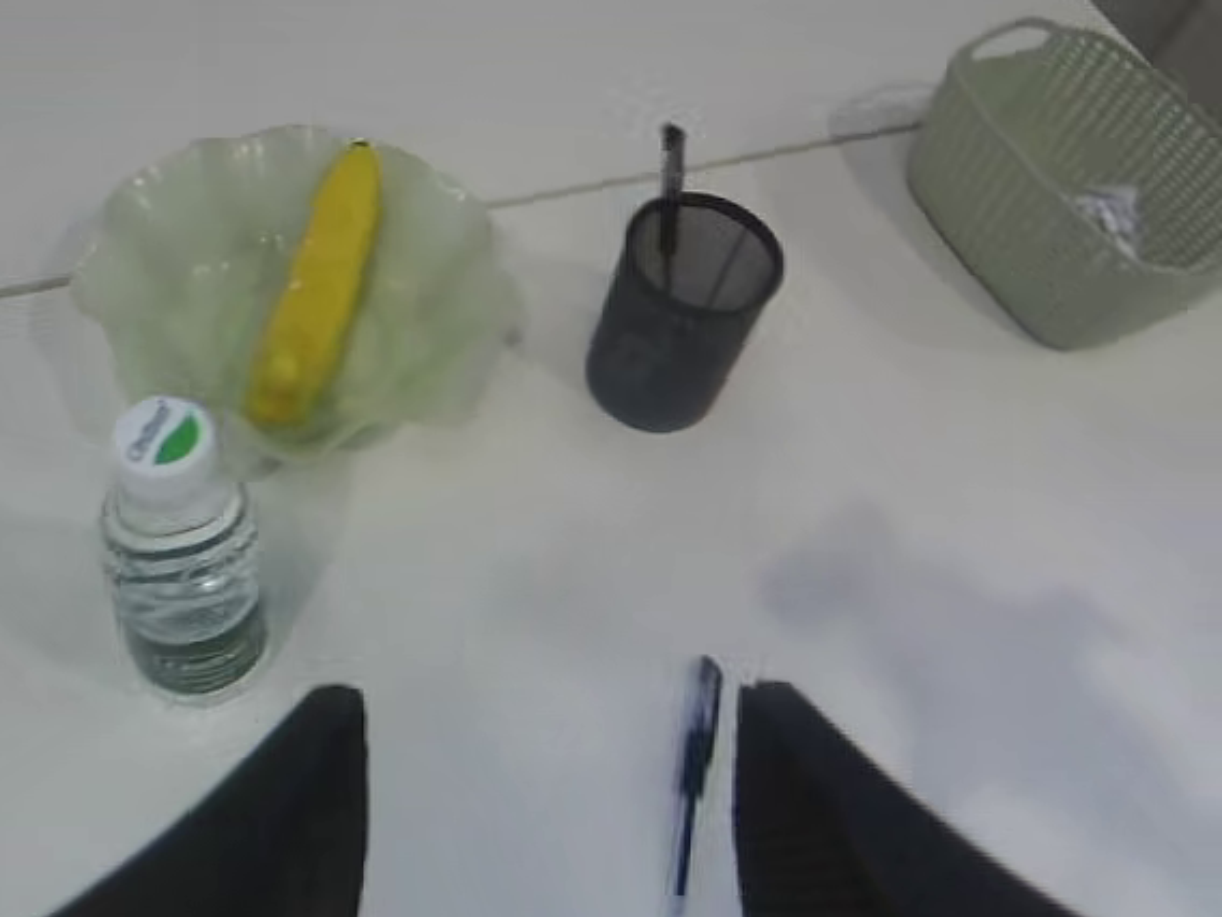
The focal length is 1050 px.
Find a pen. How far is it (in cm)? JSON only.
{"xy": [702, 715], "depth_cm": 49.6}
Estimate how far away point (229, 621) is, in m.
0.406
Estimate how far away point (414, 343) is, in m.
0.589
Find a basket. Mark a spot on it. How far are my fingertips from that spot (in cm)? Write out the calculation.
Where the fingertips would meet: at (553, 760), depth ≈ 12.0 cm
Basket: at (1061, 119), depth ≈ 75.1 cm
Forward = object depth − fingertip depth = 75.1 − 12.0 = 63.1 cm
Right of the fingertips ≈ 36.9 cm
Down from the fingertips ≈ -28.7 cm
Straight-line distance = √(forward² + right² + down²) = √(63.1² + 36.9² + (-28.7)²) = 78.5 cm
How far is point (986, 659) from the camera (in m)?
0.546
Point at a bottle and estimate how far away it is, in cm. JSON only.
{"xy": [177, 522], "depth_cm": 35.7}
